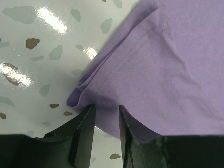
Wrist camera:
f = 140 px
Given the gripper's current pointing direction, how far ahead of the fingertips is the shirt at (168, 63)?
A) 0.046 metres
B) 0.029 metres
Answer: A
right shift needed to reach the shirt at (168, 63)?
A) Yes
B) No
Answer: A
